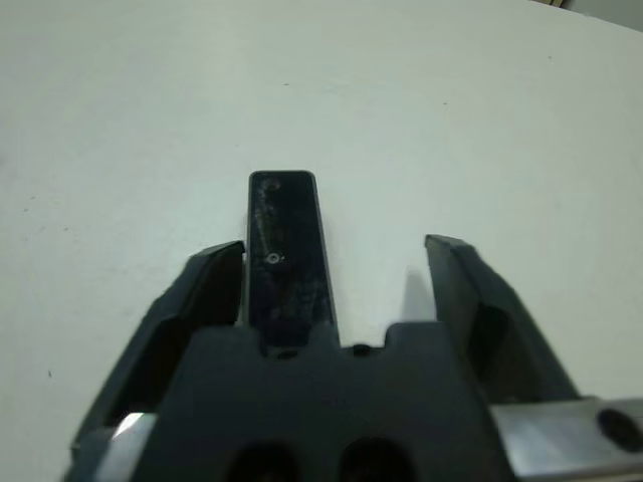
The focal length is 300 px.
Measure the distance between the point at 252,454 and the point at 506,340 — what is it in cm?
6.2

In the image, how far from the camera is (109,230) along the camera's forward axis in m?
0.126

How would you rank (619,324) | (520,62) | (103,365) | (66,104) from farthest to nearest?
1. (520,62)
2. (66,104)
3. (619,324)
4. (103,365)

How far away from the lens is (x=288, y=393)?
5.0 centimetres

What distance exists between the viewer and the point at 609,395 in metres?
0.106

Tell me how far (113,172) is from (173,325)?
0.116 meters

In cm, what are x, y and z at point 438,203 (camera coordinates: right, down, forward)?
(5.5, -2.8, 15.4)

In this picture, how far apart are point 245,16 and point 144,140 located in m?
0.199

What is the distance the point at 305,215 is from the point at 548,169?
0.524ft

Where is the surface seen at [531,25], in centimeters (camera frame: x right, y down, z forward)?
(23.5, -27.2, 34.0)

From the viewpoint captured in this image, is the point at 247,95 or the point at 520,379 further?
the point at 247,95

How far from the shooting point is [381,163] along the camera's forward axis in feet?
0.551

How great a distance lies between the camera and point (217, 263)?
0.306 feet

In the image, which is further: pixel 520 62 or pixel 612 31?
pixel 612 31

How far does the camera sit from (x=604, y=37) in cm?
35.1

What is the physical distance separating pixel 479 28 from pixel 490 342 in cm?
37.4

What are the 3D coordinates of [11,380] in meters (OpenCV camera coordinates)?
(-0.102, 0.039, 0.091)

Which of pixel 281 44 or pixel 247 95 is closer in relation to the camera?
pixel 247 95

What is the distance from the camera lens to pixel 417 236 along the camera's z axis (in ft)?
0.459

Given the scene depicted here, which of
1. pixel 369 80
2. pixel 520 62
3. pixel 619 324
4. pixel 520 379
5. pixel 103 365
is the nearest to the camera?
pixel 520 379

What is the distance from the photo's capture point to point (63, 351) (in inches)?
3.84

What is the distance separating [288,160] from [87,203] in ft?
0.315

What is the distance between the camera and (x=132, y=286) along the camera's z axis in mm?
113
